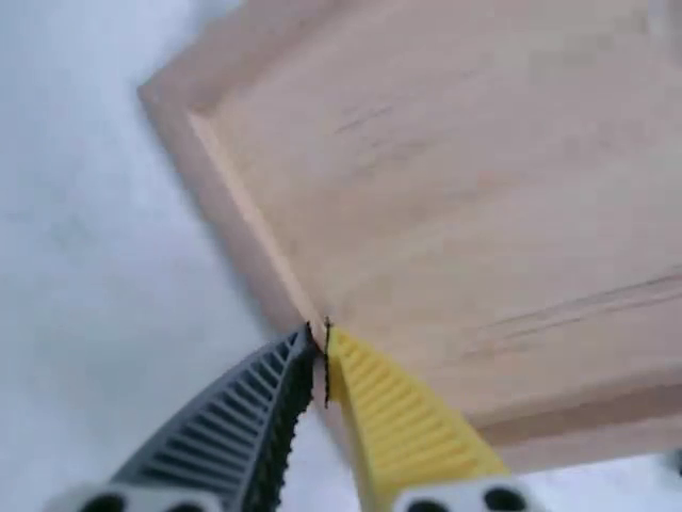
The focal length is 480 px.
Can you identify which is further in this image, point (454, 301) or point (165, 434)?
point (454, 301)

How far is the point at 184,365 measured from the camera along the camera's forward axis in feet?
0.433

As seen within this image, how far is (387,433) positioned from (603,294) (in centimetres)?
7.1

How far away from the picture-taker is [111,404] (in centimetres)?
13.6

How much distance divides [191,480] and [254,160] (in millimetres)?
73

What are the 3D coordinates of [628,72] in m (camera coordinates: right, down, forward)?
(0.066, -0.042, 0.110)

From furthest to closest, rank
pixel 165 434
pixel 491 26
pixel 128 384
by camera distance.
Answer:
pixel 128 384 → pixel 491 26 → pixel 165 434

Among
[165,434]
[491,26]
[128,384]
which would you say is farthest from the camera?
[128,384]

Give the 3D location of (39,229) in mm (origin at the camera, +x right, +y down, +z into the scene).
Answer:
(-77, -7, 124)

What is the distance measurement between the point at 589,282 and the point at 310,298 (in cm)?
7.2

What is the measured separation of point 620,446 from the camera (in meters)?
0.132

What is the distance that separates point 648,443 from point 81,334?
15.7cm

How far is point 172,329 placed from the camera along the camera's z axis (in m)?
0.130

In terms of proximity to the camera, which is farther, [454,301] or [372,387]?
[454,301]

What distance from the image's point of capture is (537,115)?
0.114m

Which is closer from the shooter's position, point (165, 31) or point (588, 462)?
point (165, 31)

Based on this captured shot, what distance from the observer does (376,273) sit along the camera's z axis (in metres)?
0.127

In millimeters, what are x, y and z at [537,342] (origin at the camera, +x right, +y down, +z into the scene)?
(52, 23, 128)

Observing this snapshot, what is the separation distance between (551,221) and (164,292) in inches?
3.96

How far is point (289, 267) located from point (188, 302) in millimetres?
28

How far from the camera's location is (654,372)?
0.128 m

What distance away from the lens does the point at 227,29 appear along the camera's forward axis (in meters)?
0.111

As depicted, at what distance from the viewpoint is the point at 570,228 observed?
120 mm
